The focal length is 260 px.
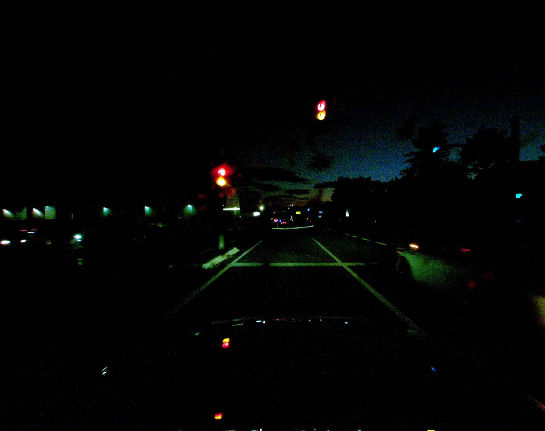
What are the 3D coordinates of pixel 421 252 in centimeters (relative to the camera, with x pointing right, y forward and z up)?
(287, 480, -71)

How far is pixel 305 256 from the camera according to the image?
983cm

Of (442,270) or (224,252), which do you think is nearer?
(442,270)

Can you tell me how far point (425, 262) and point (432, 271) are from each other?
0.24 m

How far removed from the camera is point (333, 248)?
12.6 metres

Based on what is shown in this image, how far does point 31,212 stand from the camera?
82305 mm

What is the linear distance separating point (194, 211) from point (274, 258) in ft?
206

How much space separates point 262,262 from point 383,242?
922 centimetres

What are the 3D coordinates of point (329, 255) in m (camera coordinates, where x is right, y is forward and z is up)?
(2.25, 9.97, -1.57)

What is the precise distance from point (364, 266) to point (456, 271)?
411 cm

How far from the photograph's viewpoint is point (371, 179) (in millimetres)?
63992

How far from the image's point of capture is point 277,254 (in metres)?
10.7

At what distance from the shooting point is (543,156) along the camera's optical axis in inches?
691

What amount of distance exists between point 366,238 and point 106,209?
72.8 m

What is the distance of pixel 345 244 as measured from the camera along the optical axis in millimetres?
13916

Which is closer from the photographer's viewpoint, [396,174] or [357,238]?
[357,238]

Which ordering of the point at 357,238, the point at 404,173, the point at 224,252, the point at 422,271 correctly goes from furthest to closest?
the point at 404,173 > the point at 357,238 > the point at 224,252 > the point at 422,271

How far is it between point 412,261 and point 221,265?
553cm

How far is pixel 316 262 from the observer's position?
338 inches

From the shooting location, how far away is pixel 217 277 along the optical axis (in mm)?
6658

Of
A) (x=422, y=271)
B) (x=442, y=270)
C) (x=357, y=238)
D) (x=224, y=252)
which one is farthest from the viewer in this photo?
(x=357, y=238)

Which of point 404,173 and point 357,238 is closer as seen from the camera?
point 357,238

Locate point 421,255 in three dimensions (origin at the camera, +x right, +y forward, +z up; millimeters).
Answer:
(2848, 4724, -754)
